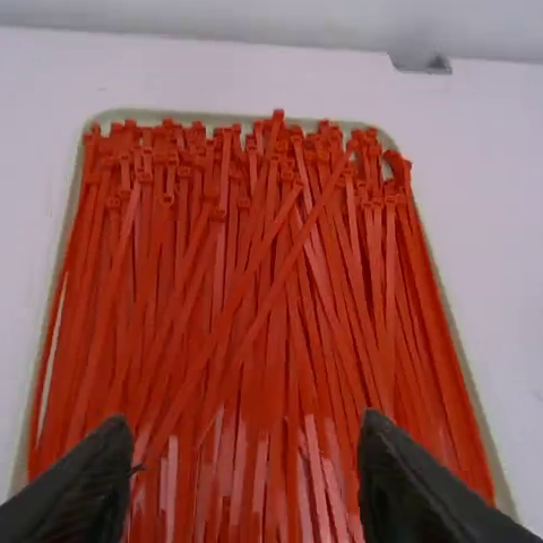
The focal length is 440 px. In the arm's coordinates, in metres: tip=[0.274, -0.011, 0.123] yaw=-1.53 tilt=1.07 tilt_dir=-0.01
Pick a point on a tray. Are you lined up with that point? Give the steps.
Tray: pixel (51, 287)
Going straight down, the gripper lands at: (217, 518)
Error right in the image: about -0.107 m
Error up in the image: about 0.124 m
Image right, in the arm's axes = (cos(yaw), sin(yaw)) = (cos(-1.53), sin(-1.53)) = (0.041, -0.999)
Image up, in the arm's axes = (-sin(yaw), cos(yaw)) = (0.999, 0.041)
Move = error right * image right + error up * image up = -0.107 * (0.041, -0.999) + 0.124 * (0.999, 0.041) = (0.119, 0.112) m
New position = tip + move = (0.274, -0.011) + (0.119, 0.112) = (0.393, 0.101) m
Distance to move = sqrt(0.119^2 + 0.112^2) = 0.163 m
Lined up (within 0.02 m)? 0.163 >= 0.02, so no
